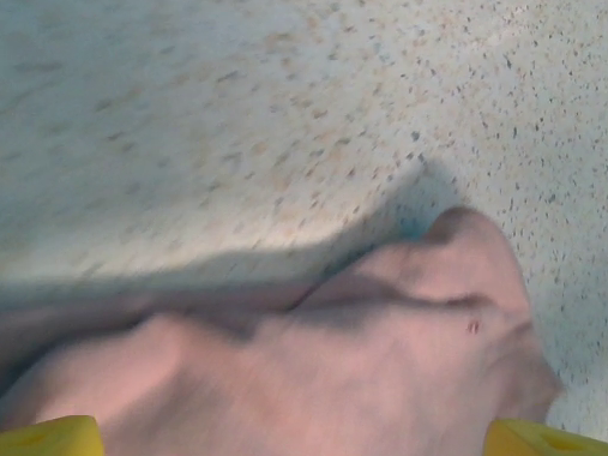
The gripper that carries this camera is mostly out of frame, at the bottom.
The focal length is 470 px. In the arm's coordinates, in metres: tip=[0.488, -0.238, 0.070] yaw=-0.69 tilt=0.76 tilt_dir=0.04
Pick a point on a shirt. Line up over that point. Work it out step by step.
Shirt: pixel (381, 367)
Going straight down, the gripper lands at: (212, 400)
Error right in the image ≈ 0.055 m
Error up in the image ≈ 0.004 m
Image right, in the arm's axes = (cos(yaw), sin(yaw)) = (cos(-0.69), sin(-0.69)) = (0.771, -0.637)
Image up, in the arm's axes = (-sin(yaw), cos(yaw)) = (0.637, 0.771)
Move = error right * image right + error up * image up = 0.055 * (0.771, -0.637) + 0.004 * (0.637, 0.771) = (0.045, -0.032) m
Target = tip + move = (0.488, -0.238) + (0.045, -0.032) = (0.533, -0.270) m
Distance to move = sqrt(0.045^2 + (-0.032)^2) = 0.055 m
Lined up already (within 0.02 m)? 0.055 >= 0.02, so no
